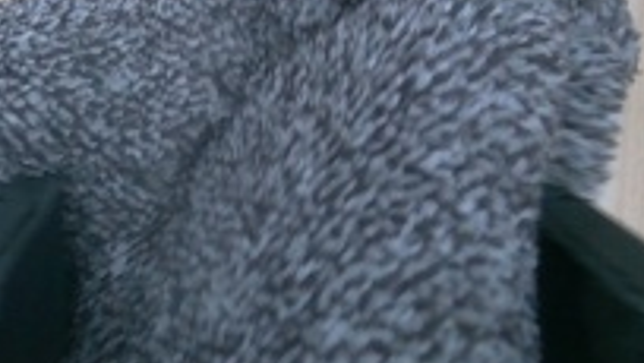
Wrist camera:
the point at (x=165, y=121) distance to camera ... 8.7cm
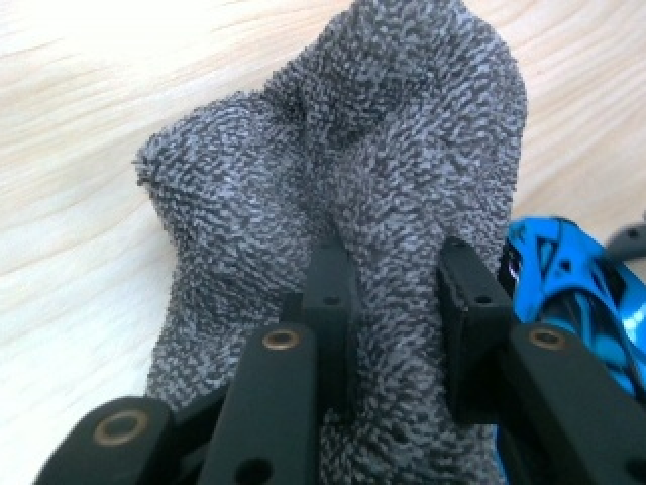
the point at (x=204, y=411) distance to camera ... 6.5cm
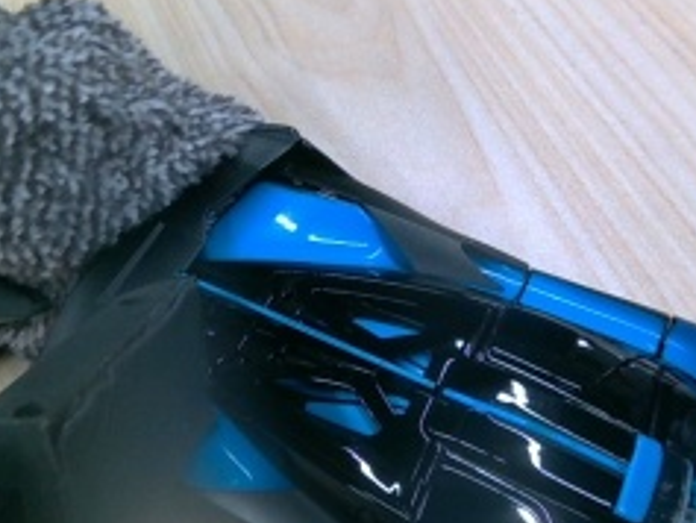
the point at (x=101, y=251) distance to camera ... 10.9cm
